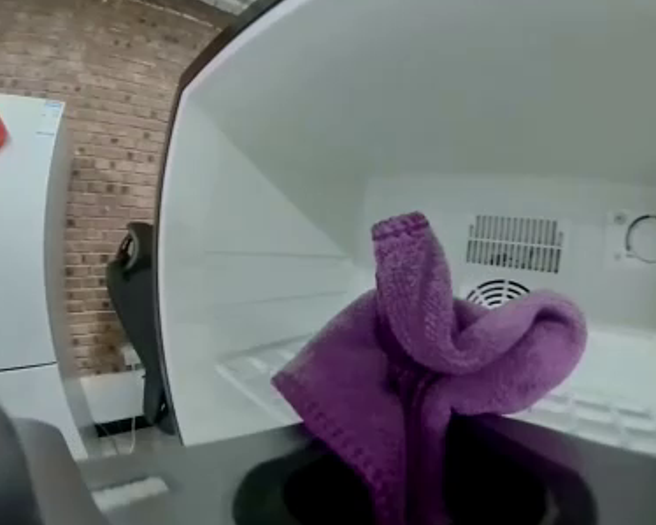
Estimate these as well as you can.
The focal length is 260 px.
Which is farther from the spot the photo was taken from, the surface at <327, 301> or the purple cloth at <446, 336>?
surface at <327, 301>
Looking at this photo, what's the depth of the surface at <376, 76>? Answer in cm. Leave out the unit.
11.0
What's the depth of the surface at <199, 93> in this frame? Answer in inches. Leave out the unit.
5.9
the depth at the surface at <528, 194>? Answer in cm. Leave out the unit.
16.8
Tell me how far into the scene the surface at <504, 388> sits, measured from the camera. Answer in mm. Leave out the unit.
65
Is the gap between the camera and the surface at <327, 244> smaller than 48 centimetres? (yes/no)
Yes.
